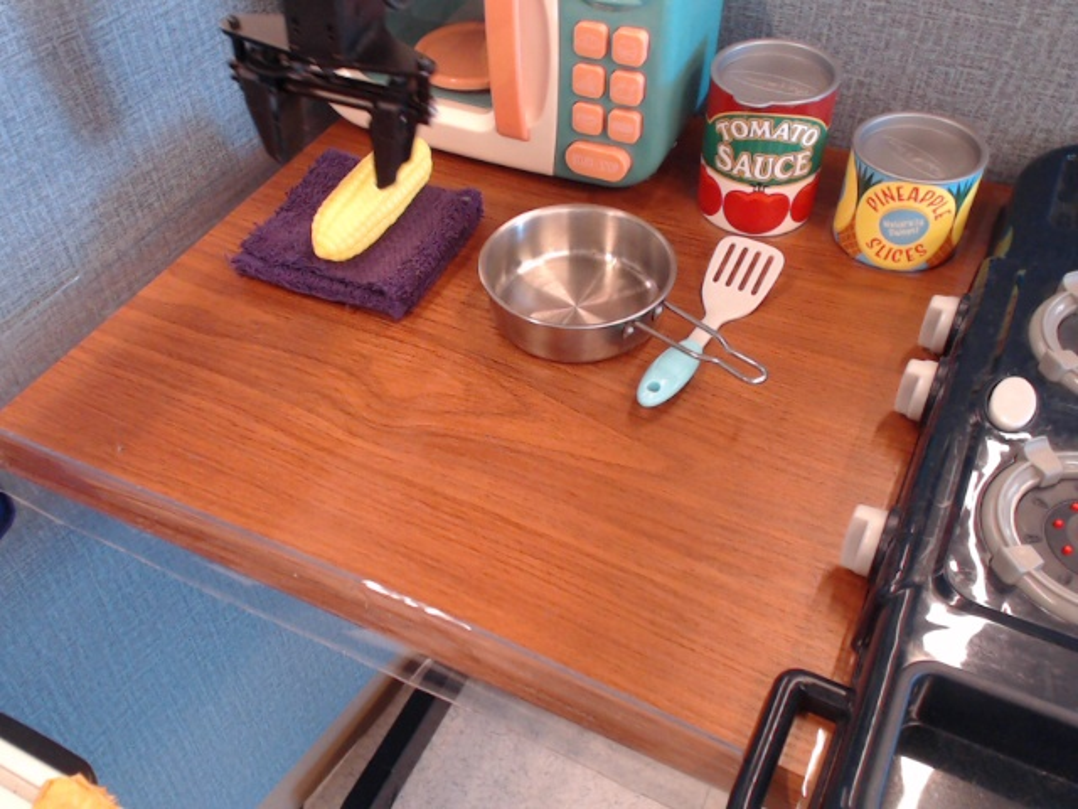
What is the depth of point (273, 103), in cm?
48.4
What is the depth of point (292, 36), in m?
0.451
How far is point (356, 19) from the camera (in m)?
0.452
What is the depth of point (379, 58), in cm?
46.0
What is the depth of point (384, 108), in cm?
46.3
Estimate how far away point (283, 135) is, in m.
0.504
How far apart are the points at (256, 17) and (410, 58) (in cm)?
7.7
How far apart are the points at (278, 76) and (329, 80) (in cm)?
2.4
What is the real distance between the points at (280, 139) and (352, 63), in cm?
6.6
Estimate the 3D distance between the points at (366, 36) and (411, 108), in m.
0.038
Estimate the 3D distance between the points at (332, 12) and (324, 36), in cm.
1.4
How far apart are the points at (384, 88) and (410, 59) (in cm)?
2.2
